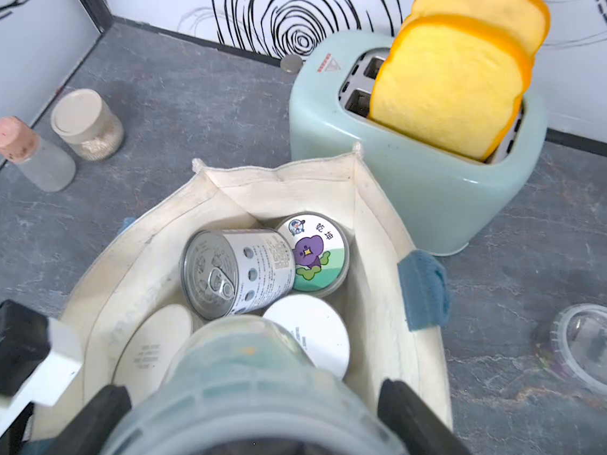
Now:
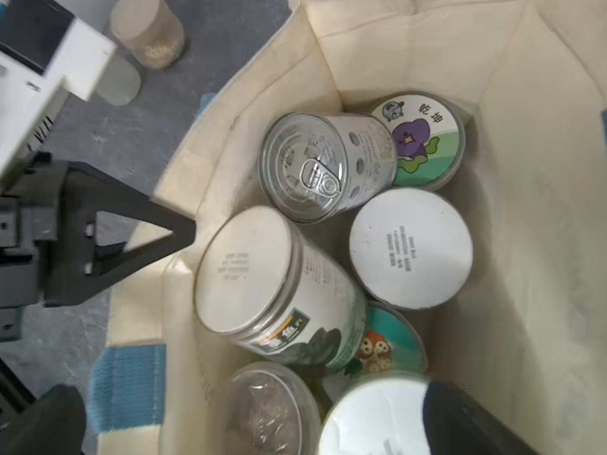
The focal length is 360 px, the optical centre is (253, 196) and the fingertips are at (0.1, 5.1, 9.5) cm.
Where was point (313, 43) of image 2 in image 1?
[215, 190]
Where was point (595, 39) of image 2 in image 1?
[385, 218]
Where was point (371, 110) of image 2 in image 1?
[278, 225]
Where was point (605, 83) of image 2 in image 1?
[396, 244]
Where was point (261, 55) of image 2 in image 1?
[169, 200]
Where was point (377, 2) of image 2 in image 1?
[254, 174]
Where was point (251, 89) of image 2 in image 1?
[164, 218]
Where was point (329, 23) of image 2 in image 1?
[223, 181]
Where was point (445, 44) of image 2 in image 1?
[315, 194]
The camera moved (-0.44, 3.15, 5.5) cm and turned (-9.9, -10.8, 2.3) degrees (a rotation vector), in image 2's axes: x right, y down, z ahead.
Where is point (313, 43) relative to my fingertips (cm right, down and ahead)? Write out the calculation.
Match in image 1: (215, 190)
Lens distortion: small, but non-square pixels can throw off triangulation
Depth ≈ 21.7 cm
Right of the camera ≈ 3.6 cm
Down from the camera ≈ -8.6 cm
From the fingertips = (right, down, depth) - fingertips = (3.6, -8.6, 21.7) - (0.1, 5.1, 9.5) = (3.5, -13.7, 12.2) cm
Is that point where the fingertips would close? no
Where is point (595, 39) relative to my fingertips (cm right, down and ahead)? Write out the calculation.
Match in image 1: (385, 218)
Lens distortion: small, but non-square pixels can throw off triangulation
Depth ≈ 14.6 cm
Right of the camera ≈ 13.9 cm
Down from the camera ≈ -6.0 cm
From the fingertips = (right, down, depth) - fingertips = (13.9, -6.0, 14.6) - (0.1, 5.1, 9.5) = (13.8, -11.1, 5.1) cm
Is that point where the fingertips would close? no
